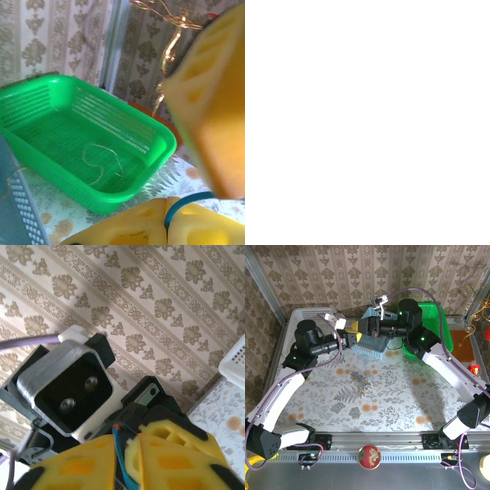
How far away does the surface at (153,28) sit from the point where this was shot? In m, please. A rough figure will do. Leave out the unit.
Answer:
0.80
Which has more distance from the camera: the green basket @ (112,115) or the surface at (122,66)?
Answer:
surface at (122,66)
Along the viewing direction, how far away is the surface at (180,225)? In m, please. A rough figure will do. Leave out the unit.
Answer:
0.07
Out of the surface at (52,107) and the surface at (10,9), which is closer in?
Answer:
surface at (10,9)
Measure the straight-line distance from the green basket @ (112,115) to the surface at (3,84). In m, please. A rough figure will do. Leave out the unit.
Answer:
0.25
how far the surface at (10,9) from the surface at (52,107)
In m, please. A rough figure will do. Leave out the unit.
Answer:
0.26
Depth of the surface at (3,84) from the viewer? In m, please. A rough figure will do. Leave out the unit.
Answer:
0.65
